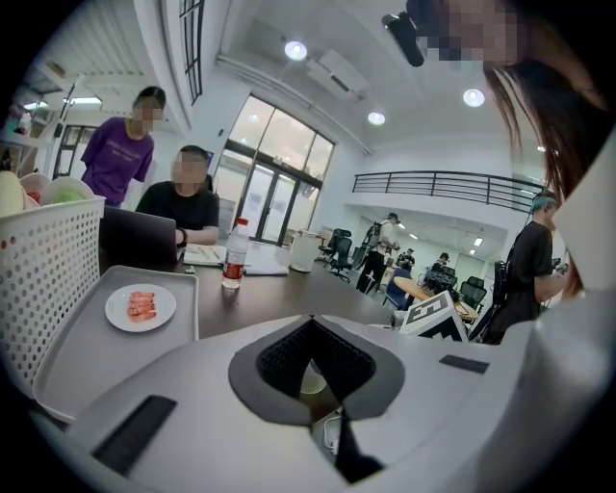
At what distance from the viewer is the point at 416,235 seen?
15.012 ft

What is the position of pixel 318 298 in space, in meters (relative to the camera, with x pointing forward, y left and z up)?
(0.548, -0.032, -0.217)

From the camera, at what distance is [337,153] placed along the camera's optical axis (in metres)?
4.712

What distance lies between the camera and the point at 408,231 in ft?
15.768

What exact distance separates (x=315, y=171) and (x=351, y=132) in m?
1.988

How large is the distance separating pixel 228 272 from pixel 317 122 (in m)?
5.508

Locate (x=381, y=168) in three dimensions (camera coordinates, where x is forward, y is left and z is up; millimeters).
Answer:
(4529, -2541, 2697)

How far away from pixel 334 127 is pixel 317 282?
18.467 ft

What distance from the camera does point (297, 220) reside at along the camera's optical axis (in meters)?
4.919

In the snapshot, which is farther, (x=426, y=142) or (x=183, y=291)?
(x=426, y=142)

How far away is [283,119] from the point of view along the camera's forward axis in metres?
3.715

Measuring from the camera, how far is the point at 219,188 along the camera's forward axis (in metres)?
3.387

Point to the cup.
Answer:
(311, 381)

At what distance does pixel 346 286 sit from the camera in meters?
0.779

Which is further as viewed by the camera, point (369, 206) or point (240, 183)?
point (369, 206)

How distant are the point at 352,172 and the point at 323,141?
1629 millimetres

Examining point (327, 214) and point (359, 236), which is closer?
point (327, 214)

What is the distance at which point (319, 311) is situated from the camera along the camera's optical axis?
45.8 centimetres
